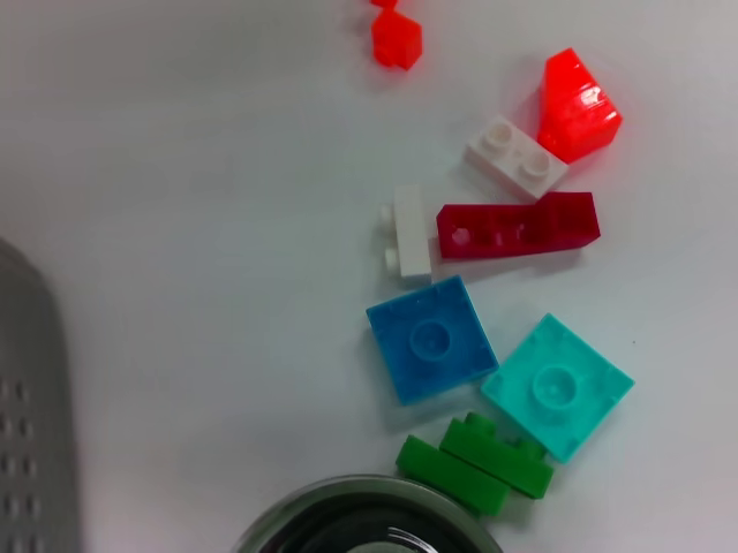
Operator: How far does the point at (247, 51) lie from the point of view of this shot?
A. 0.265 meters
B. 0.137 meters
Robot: A.
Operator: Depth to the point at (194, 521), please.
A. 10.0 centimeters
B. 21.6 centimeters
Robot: B.
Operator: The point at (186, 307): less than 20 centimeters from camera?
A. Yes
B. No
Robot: B.
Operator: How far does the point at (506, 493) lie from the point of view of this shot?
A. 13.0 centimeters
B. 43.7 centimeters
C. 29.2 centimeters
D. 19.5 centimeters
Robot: D.
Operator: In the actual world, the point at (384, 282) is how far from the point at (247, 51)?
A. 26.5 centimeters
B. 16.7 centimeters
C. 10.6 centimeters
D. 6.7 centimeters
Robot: C.
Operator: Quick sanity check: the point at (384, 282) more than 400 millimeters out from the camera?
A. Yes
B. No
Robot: B.
